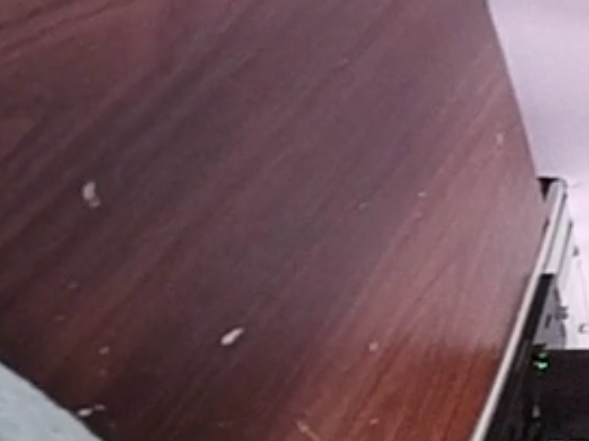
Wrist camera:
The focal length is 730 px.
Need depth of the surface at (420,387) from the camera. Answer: Around 33.9 centimeters.
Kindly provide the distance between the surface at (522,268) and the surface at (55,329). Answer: Close to 39.4 centimeters.
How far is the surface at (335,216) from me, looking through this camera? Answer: That's 28.4 centimeters.
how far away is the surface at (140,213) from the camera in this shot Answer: Around 19.7 centimeters.
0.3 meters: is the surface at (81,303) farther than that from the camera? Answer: no
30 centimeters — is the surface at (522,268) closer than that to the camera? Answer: no
